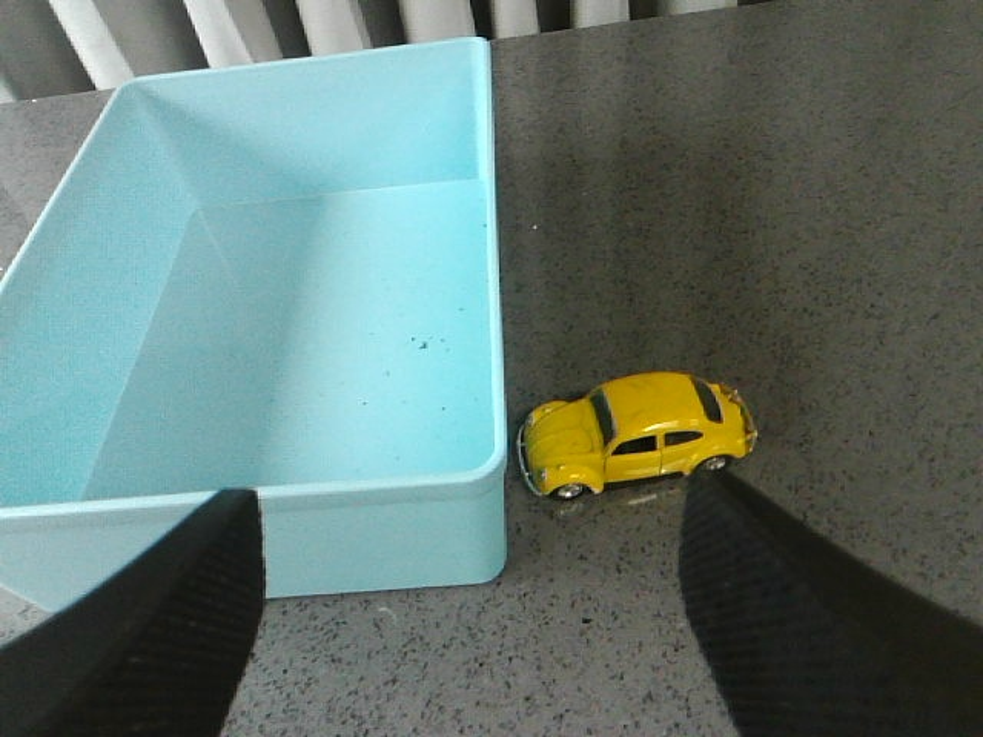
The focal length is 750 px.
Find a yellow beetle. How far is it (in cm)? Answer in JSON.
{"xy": [661, 423], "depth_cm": 34.3}
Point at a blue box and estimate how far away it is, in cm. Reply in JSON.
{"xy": [251, 287], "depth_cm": 48.8}
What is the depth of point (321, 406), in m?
0.41
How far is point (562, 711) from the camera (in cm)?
30.3
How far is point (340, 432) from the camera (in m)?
0.40
